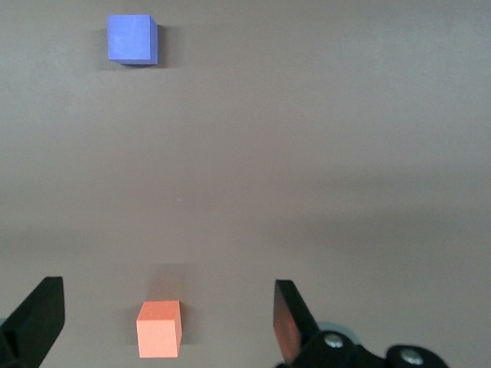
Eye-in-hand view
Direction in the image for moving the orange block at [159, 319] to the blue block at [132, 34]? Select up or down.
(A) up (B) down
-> (A) up
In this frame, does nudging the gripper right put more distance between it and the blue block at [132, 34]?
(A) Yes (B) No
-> (A) Yes
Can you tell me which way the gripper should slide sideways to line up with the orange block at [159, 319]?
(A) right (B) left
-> (B) left
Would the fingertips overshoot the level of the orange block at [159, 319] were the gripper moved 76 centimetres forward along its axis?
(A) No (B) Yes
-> (B) Yes
